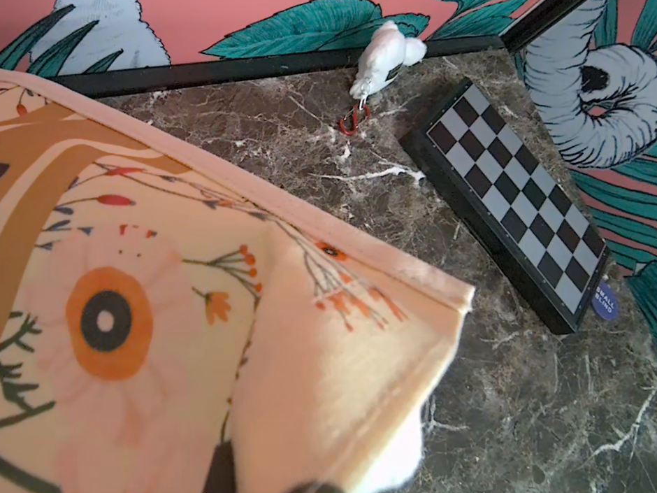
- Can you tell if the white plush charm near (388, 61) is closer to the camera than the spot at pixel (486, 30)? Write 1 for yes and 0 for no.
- 1
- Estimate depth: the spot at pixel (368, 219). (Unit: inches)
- 21 inches.
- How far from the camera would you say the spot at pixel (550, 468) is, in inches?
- 22 inches.
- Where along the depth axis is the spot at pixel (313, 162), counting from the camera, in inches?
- 20 inches.
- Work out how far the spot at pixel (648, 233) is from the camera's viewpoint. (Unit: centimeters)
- 76 centimeters.
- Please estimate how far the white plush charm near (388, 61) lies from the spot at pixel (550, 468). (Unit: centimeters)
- 44 centimeters.
